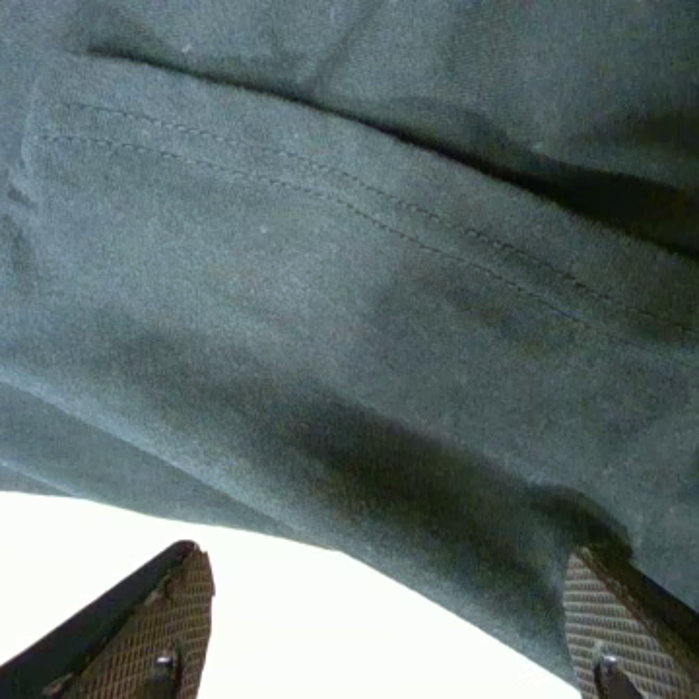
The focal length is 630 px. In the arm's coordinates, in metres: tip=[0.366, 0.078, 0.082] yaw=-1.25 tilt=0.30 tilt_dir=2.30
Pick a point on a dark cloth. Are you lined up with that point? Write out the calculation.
Dark cloth: pixel (321, 272)
Where the gripper would land: (465, 350)
Gap right in the image ≈ -0.036 m
Gap up in the image ≈ 0.014 m
Image right, in the arm's axes = (cos(yaw), sin(yaw)) = (cos(-1.25), sin(-1.25)) = (0.315, -0.949)
Image up, in the arm's axes = (-sin(yaw), cos(yaw)) = (0.949, 0.315)
Move = gap right × image right + gap up × image up = -0.036 × (0.315, -0.949) + 0.014 × (0.949, 0.315) = (0.002, 0.039) m
New position = tip + move = (0.366, 0.078) + (0.002, 0.039) = (0.368, 0.117) m
Length of the move = √(0.002² + 0.039²) = 0.039 m
Lined up (within 0.02 m)? 0.039 ≥ 0.02, so no
